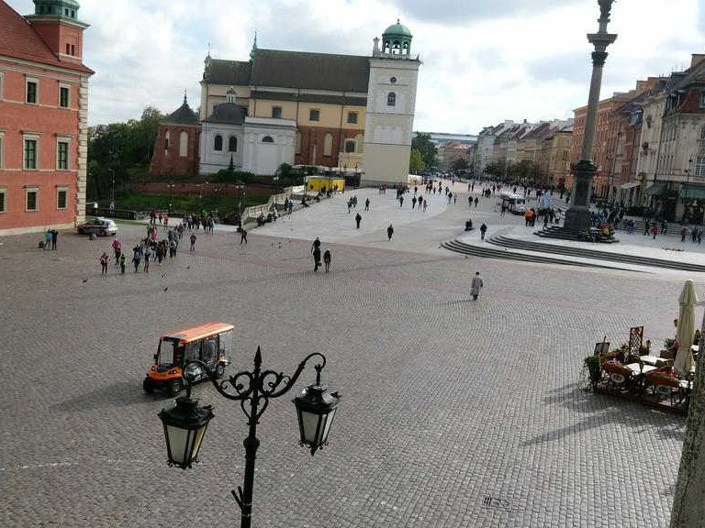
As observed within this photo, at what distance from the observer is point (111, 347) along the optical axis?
17.0m

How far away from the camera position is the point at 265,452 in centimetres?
1161

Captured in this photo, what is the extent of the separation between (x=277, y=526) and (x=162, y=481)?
79.5 inches

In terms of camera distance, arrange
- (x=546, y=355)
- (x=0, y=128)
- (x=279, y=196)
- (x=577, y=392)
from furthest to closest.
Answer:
1. (x=279, y=196)
2. (x=0, y=128)
3. (x=546, y=355)
4. (x=577, y=392)

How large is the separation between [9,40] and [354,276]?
20564 mm

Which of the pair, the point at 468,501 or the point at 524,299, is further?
the point at 524,299

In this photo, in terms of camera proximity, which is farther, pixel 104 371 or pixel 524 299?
pixel 524 299

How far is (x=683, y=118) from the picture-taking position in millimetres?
59576

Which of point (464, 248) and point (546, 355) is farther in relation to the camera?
point (464, 248)

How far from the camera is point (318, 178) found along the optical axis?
240ft

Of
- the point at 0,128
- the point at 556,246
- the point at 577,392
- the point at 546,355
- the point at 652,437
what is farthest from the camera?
the point at 556,246

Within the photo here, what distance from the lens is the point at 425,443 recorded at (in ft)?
41.0

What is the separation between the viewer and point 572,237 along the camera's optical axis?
147 ft

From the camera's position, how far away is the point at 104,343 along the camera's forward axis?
56.8ft

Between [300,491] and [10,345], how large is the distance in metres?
9.49

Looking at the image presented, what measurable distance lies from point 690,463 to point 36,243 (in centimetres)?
3563

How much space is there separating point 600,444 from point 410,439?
3292 mm

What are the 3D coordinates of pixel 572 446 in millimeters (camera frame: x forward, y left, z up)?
(12855, -3680, -3072)

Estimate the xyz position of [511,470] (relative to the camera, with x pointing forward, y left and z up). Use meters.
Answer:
(11.66, -2.43, -3.16)

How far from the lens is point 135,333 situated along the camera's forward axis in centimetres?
1850

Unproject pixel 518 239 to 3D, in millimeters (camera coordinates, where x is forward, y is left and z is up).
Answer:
(42751, -9254, 1363)

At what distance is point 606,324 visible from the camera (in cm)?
2319

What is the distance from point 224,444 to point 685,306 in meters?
9.15
